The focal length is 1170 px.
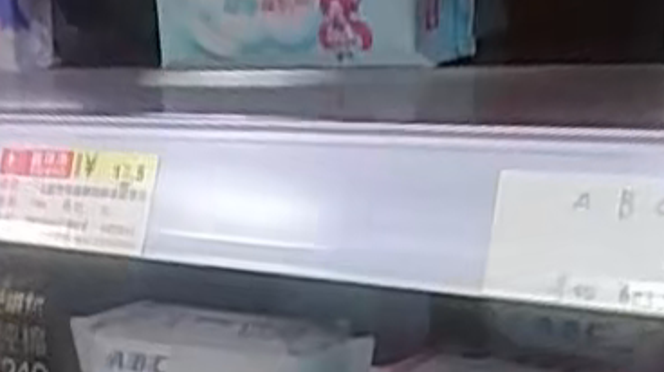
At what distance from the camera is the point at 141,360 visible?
0.383 meters

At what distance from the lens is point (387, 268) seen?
0.958ft

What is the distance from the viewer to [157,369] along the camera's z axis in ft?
1.254

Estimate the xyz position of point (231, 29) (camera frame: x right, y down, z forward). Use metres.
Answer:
(-0.038, -0.059, 0.452)

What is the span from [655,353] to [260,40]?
18.0 centimetres

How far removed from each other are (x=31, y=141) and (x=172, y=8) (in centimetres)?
12.8

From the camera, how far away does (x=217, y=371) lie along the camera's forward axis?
0.376m

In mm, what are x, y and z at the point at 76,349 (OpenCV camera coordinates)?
(-89, 57, 404)

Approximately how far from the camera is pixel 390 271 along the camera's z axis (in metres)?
0.292

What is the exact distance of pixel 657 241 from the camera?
0.270 metres

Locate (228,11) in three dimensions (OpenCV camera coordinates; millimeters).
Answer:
(-40, -66, 451)

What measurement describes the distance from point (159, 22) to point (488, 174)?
0.799 feet

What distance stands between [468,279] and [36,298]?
0.633 feet

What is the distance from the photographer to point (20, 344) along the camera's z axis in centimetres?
42.0

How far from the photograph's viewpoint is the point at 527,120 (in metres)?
0.288

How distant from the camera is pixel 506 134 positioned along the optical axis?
29.0 centimetres
